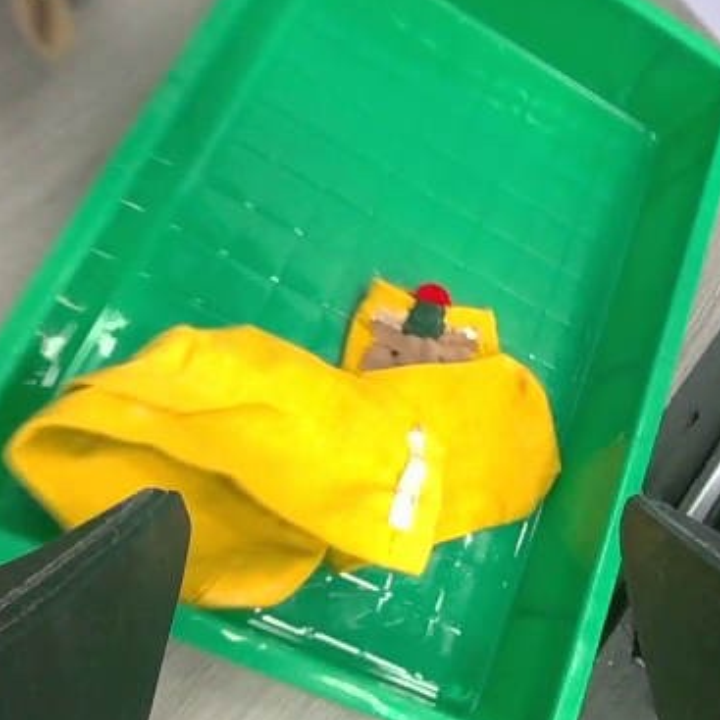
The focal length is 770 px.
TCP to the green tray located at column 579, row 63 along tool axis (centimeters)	34.7
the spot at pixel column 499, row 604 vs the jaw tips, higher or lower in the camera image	lower
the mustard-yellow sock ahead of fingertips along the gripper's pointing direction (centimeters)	8.6
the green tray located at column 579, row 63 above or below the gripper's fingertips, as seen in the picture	above
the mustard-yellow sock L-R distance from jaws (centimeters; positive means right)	-4.6
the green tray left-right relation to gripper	right
